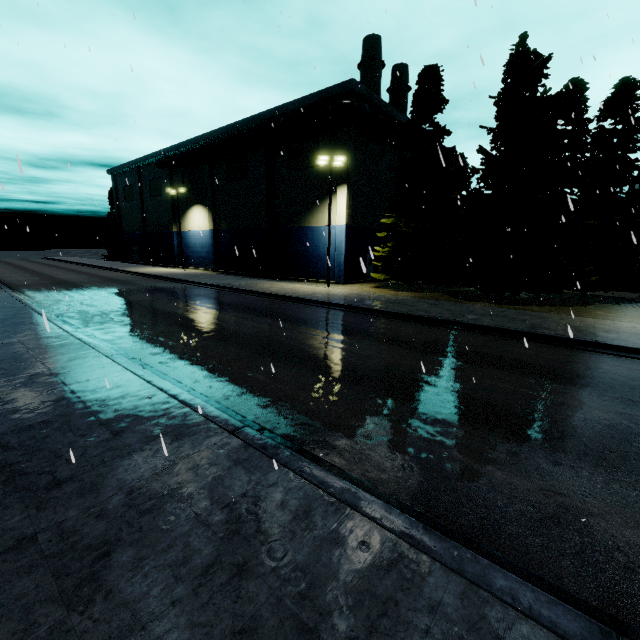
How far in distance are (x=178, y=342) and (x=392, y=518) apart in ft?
31.7

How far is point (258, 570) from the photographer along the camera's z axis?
122 inches

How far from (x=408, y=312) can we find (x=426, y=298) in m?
6.43

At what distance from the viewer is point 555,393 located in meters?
7.73

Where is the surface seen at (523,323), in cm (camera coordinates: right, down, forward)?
(888, 15, 1396)

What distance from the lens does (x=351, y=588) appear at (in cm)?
296

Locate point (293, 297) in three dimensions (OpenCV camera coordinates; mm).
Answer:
(-1674, -1422, 20219)

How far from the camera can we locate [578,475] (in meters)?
4.90

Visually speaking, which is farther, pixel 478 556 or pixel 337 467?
pixel 337 467

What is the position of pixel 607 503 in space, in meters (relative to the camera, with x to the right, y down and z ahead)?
(3.92, 2.50, 4.36)

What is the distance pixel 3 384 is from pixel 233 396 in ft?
16.5

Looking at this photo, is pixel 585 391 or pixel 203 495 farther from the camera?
pixel 585 391

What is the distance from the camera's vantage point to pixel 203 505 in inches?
152

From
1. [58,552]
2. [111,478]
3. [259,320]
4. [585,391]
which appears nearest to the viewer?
[58,552]

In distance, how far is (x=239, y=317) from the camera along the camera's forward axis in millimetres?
15383

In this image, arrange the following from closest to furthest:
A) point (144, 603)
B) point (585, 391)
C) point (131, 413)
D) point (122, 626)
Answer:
point (122, 626) < point (144, 603) < point (131, 413) < point (585, 391)

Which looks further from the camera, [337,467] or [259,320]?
[259,320]

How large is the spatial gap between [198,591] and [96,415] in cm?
427

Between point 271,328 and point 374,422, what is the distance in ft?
26.1

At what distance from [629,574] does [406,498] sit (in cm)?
234

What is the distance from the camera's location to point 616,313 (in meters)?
17.5

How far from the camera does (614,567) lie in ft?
11.4

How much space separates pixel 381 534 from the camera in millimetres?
3521
